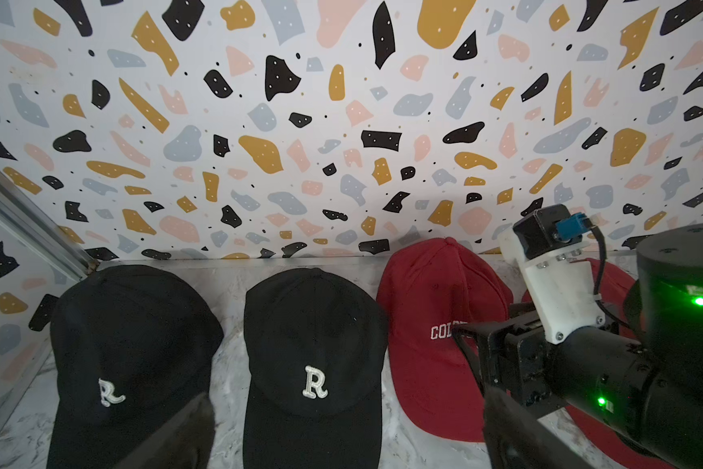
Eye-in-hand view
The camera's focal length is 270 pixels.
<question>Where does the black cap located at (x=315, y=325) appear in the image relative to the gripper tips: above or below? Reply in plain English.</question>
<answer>In the image, the black cap located at (x=315, y=325) is above the gripper tips.</answer>
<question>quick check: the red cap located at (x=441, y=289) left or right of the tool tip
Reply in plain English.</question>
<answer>From the hand's current position, the red cap located at (x=441, y=289) is to the right.</answer>
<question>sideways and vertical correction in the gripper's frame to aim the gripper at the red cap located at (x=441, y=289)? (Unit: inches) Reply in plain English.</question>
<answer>The alignment correction needed for the red cap located at (x=441, y=289) in the gripper's own frame is 4.7 in to the right and 4.2 in down.</answer>
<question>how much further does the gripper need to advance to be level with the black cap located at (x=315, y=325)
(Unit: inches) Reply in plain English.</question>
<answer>The approach depth from the fingertips to the black cap located at (x=315, y=325) is about 6.7 in.</answer>
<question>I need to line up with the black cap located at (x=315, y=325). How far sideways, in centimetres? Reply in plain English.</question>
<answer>To line the gripper up with the black cap located at (x=315, y=325), it needs to move 3.5 cm to the left.</answer>
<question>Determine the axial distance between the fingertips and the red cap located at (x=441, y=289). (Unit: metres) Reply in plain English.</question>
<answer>Along the tool axis, the red cap located at (x=441, y=289) sits beyond the tool tip by 0.223 m.</answer>
